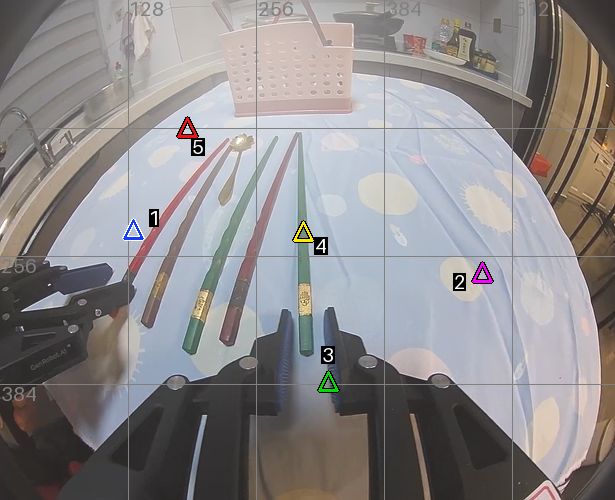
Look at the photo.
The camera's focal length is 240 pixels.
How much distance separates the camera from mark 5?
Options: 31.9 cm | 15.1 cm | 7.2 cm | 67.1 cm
31.9 cm
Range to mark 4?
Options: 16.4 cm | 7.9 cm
16.4 cm
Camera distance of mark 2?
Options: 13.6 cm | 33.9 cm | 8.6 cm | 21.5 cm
13.6 cm
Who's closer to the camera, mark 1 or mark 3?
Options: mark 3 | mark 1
mark 3
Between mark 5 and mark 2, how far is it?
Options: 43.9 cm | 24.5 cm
43.9 cm
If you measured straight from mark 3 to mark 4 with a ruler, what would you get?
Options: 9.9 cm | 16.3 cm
9.9 cm
